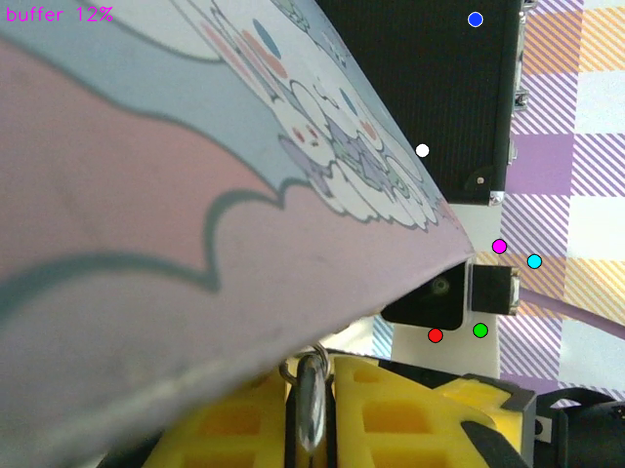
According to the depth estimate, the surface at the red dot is 19.4 centimeters from the camera.
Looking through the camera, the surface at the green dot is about 18.2 centimeters away.
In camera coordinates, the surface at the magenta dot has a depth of 56.1 centimeters.
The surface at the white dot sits 37.7 centimeters from the camera.
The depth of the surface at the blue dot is 34.9 centimeters.
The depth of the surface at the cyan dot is 54.7 centimeters.
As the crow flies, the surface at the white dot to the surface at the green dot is 23.6 centimeters.
